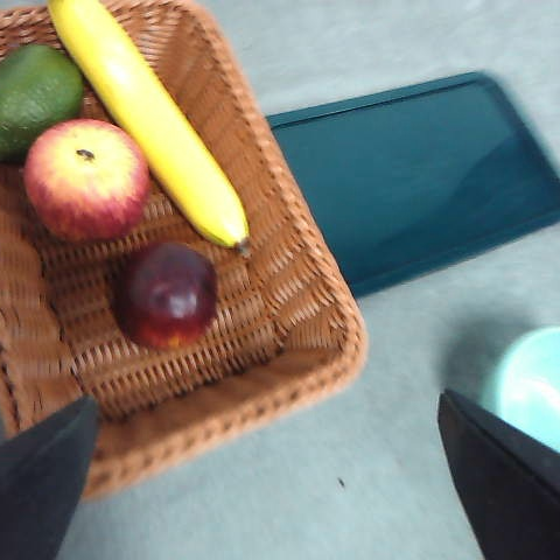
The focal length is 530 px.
The span of the plum at pixel (166,295) from edge to edge is 2.2in.
Between the yellow banana at pixel (151,117) and the red-orange apple at pixel (88,177), the greater distance from the camera belongs to the yellow banana.
The vector from the green fruit at pixel (26,98) to the plum at pixel (166,295) has a length of 5.8in.
